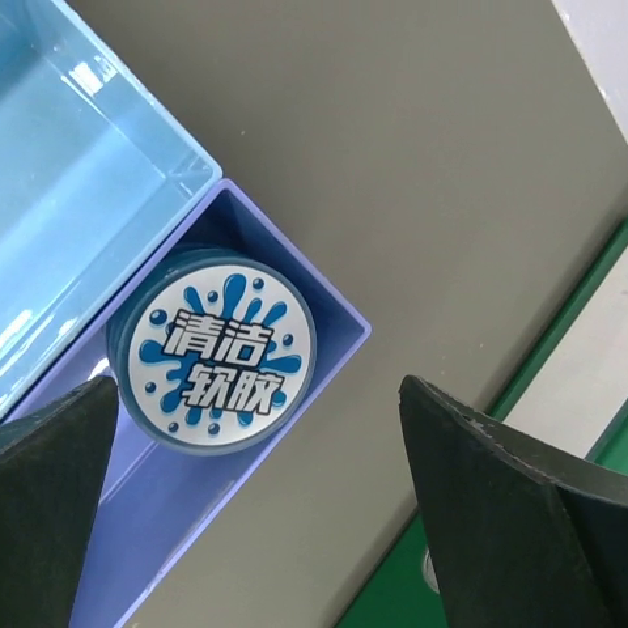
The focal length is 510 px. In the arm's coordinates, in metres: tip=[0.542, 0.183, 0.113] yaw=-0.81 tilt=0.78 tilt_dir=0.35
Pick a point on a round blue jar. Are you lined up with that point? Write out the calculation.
Round blue jar: at (219, 356)
Going straight down, the gripper lands at: (240, 374)
Gap right in the image ≈ -0.007 m
Gap up in the image ≈ 0.006 m
Image right, in the arm's axes = (cos(yaw), sin(yaw)) = (cos(-0.81), sin(-0.81)) = (0.689, -0.724)
Image up, in the arm's axes = (-sin(yaw), cos(yaw)) = (0.724, 0.689)
Move = gap right × image right + gap up × image up = -0.007 × (0.689, -0.724) + 0.006 × (0.724, 0.689) = (0.000, 0.009) m
New position = tip + move = (0.542, 0.183) + (0.000, 0.009) = (0.542, 0.192) m
Distance to move = √(0.000² + 0.009²) = 0.009 m
Lined up (within 0.02 m)? 0.009 < 0.02, so yes
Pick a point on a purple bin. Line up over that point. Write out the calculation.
Purple bin: at (192, 523)
Going straight down, the gripper lands at: (240, 374)
Gap right in the image ≈ -0.016 m
Gap up in the image ≈ -0.050 m
Image right, in the arm's axes = (cos(yaw), sin(yaw)) = (cos(-0.81), sin(-0.81)) = (0.689, -0.724)
Image up, in the arm's axes = (-sin(yaw), cos(yaw)) = (0.724, 0.689)
Move = gap right × image right + gap up × image up = -0.016 × (0.689, -0.724) + (-0.050) × (0.724, 0.689) = (-0.047, -0.023) m
New position = tip + move = (0.542, 0.183) + (-0.047, -0.023) = (0.495, 0.160) m
Distance to move = √((-0.047)² + (-0.023)²) = 0.052 m
Lined up before moving (within 0.02 m)? 0.052 ≥ 0.02, so no
